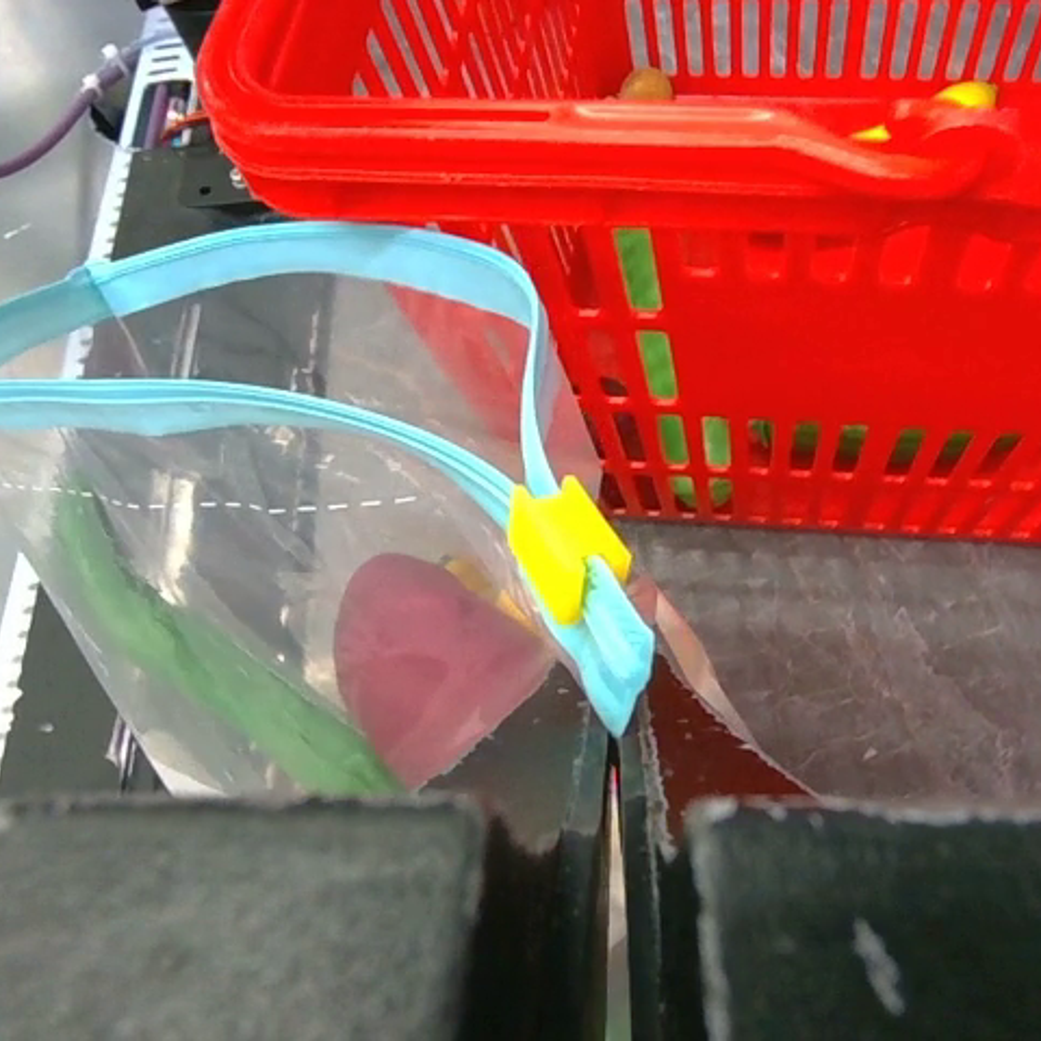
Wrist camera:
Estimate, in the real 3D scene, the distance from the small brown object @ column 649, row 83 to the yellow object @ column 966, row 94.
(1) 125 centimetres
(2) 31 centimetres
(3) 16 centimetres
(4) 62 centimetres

(3)

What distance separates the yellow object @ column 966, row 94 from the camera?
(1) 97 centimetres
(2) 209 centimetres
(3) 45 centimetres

(3)

